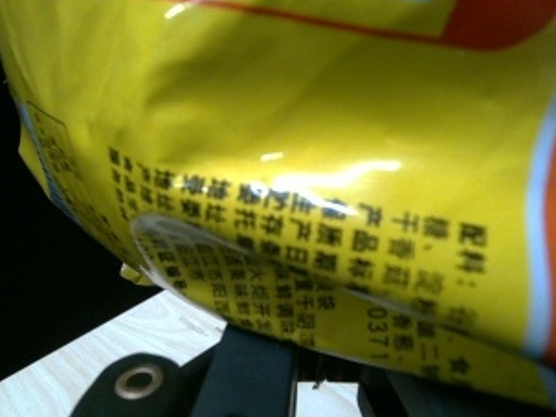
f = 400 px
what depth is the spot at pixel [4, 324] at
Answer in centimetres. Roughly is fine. around 36 cm
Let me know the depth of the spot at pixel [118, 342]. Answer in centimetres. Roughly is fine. around 34 cm
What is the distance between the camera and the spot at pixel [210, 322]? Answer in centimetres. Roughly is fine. around 35 cm
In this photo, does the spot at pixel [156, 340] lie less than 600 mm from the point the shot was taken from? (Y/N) Y
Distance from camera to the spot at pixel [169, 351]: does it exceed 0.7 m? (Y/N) N
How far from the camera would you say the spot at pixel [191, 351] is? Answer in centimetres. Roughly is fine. around 32 cm
